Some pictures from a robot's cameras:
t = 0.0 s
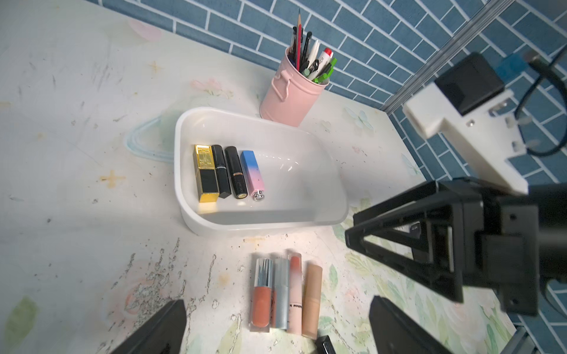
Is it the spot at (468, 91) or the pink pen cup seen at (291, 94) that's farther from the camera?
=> pink pen cup seen at (291, 94)
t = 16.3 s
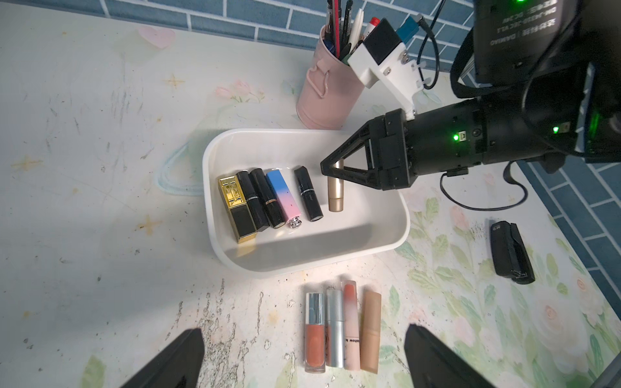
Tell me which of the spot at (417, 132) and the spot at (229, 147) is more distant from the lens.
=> spot at (229, 147)
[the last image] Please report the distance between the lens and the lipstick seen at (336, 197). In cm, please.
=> 26.7
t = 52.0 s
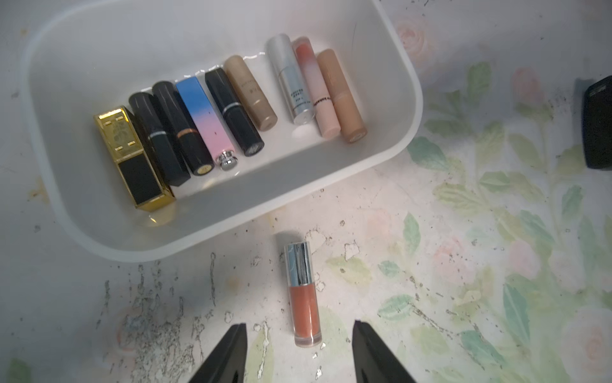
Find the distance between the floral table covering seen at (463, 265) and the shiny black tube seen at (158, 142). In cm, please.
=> 29.6
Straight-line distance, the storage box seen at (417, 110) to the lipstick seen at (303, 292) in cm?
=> 15.5
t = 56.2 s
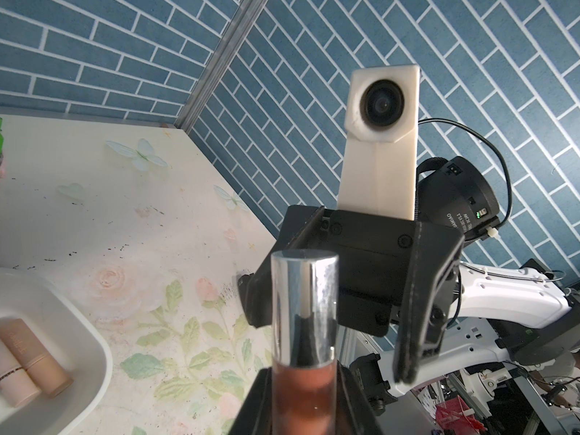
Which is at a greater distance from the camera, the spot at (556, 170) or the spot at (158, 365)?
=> spot at (556, 170)
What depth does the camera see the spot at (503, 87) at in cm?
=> 49.6
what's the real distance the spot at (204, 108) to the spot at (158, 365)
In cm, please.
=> 65.8
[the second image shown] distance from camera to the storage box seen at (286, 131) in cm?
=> 28.3
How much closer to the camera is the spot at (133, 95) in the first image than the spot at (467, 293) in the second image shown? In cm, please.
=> 5.7
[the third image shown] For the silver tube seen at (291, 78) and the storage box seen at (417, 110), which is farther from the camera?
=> silver tube
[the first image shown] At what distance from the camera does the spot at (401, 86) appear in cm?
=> 73.9
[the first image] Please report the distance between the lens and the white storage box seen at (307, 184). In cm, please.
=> 37.9
